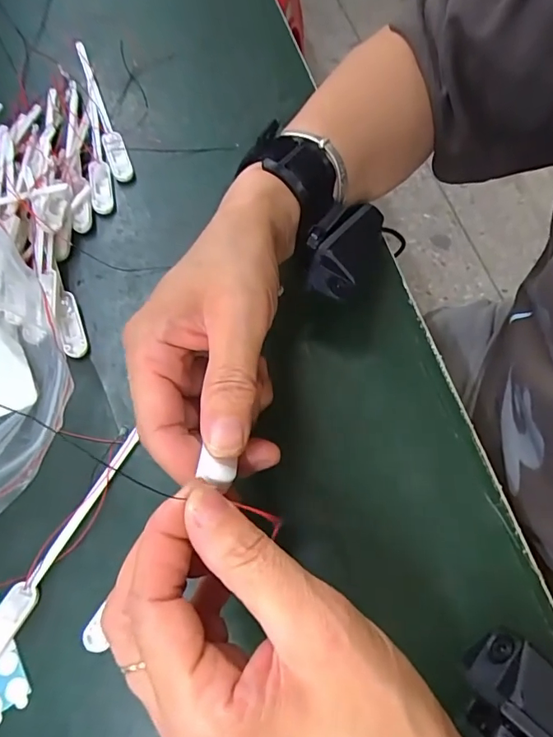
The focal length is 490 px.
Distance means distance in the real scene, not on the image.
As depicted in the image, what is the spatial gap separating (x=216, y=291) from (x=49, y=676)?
0.21m

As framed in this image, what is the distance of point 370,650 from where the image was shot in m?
0.15

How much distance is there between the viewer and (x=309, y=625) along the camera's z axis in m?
0.15

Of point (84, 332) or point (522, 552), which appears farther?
point (84, 332)

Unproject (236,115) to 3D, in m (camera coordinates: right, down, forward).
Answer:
(-0.031, -0.199, 0.388)

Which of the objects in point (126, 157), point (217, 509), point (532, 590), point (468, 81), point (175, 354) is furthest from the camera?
point (126, 157)

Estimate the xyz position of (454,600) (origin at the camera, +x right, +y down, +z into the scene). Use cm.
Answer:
(9.1, 11.8, 25.1)

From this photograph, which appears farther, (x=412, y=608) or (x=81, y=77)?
(x=81, y=77)

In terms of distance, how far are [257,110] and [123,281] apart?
179 millimetres

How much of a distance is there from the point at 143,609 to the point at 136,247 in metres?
0.25

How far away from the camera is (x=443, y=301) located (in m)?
1.13

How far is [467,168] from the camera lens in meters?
0.35

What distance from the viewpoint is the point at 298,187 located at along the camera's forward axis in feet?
0.86

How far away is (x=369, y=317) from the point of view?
310 mm

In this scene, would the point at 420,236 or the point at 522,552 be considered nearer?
the point at 522,552

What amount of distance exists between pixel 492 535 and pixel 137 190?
0.32 metres

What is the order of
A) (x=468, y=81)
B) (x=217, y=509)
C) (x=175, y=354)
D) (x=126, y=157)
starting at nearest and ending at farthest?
(x=217, y=509)
(x=175, y=354)
(x=468, y=81)
(x=126, y=157)

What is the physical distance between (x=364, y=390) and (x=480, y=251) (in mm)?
1022

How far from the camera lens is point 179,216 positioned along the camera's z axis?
34.5 cm

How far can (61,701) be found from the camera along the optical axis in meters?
0.24

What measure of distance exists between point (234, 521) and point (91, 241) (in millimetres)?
251

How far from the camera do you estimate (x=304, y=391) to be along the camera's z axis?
29.0cm

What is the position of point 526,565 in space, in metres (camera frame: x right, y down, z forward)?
(0.128, 0.101, 0.254)
